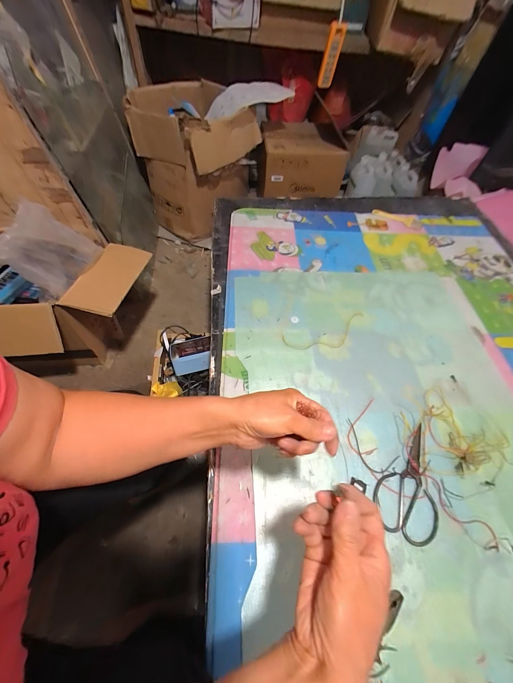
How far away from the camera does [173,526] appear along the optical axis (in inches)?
25.41

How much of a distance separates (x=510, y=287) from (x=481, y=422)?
0.485 metres

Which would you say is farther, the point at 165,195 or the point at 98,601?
the point at 165,195

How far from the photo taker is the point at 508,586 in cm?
38.2

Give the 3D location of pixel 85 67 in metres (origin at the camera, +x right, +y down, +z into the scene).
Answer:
(-0.524, -0.842, 0.800)

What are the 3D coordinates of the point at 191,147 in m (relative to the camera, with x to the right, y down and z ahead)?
(-0.218, -0.653, 0.876)

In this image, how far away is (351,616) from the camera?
188 millimetres

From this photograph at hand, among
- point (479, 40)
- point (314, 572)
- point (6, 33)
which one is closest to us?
point (314, 572)

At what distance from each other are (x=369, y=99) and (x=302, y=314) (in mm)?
1357

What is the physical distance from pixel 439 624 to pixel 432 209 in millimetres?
1142

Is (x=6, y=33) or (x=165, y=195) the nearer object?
(x=6, y=33)

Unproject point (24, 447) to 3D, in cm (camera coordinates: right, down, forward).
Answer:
(-20.3, 9.3, 22.8)

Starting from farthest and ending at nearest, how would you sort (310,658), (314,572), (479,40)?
(479,40), (314,572), (310,658)

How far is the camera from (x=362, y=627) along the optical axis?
185mm

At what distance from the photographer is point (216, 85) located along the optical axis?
3.408ft

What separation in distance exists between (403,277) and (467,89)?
1.037m

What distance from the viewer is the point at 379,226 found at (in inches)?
34.97

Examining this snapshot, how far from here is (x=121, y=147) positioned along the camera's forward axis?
1.010m

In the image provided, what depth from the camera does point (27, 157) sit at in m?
0.578

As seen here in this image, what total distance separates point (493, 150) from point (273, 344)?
1272mm

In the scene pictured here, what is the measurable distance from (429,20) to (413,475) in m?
1.400

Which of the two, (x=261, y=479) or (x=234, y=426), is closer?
(x=234, y=426)

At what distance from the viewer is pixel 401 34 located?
37.01 inches
